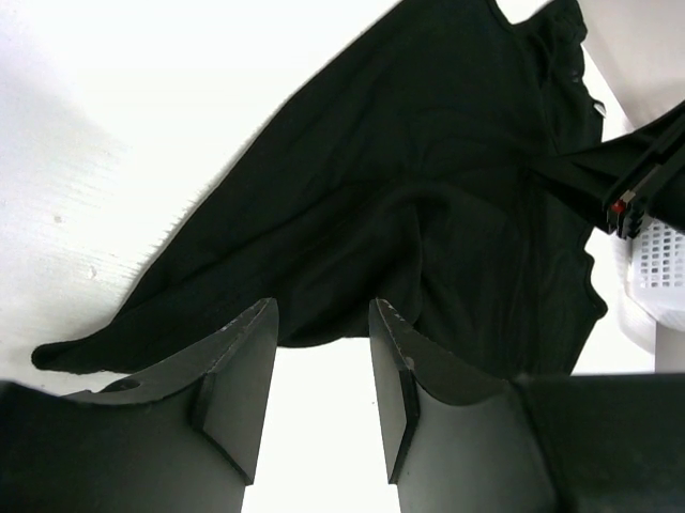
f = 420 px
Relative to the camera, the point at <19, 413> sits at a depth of 4 centimeters.
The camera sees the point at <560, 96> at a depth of 46 centimeters.
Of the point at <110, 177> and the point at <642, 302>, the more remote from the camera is the point at <642, 302>.
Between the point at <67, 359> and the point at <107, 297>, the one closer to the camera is the point at <67, 359>.
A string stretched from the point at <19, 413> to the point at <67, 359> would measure 13 centimeters.
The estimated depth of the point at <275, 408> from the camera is 22 centimeters.
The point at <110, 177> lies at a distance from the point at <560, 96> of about 47 centimeters.
